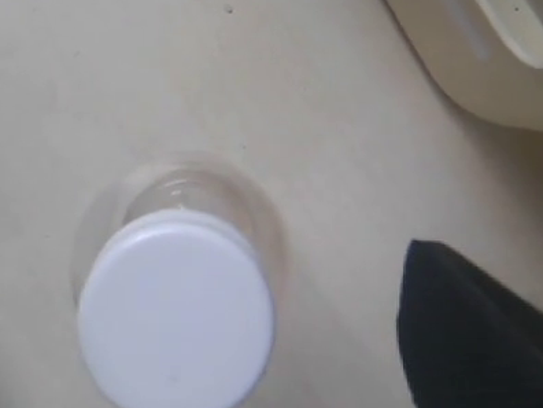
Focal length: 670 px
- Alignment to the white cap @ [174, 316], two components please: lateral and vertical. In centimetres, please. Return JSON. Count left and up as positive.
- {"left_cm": 0.4, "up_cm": -1.1}
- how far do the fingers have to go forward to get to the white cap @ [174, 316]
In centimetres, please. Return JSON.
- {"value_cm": 0.6}
